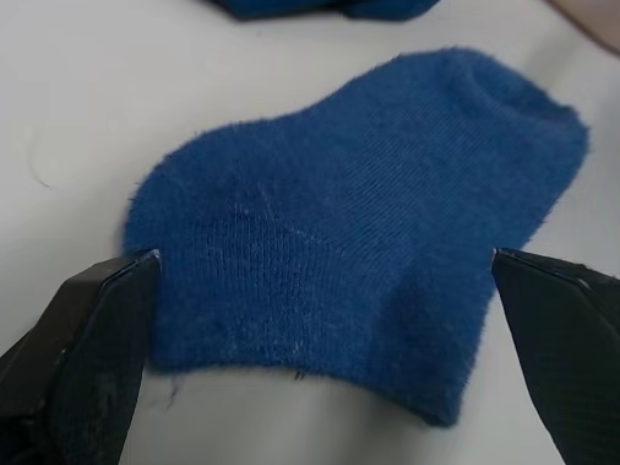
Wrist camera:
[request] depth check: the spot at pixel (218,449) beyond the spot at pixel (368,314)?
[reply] No.
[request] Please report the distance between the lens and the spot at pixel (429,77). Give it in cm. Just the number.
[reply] 16.3
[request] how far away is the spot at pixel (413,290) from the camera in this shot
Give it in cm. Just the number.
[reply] 12.3
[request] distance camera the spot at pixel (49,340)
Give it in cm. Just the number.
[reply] 6.2
